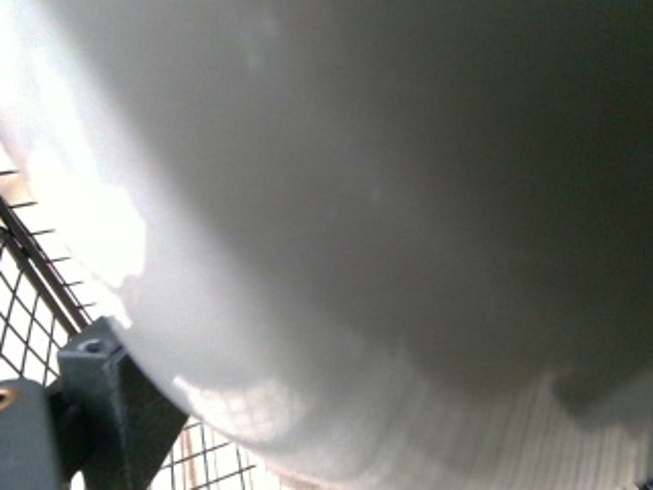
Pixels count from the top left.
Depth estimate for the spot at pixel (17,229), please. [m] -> About 0.158 metres.
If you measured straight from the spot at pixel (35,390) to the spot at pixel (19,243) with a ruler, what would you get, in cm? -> ~11.3 centimetres
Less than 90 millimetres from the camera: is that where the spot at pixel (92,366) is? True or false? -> true
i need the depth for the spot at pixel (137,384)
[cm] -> Looks like 7.5 centimetres.
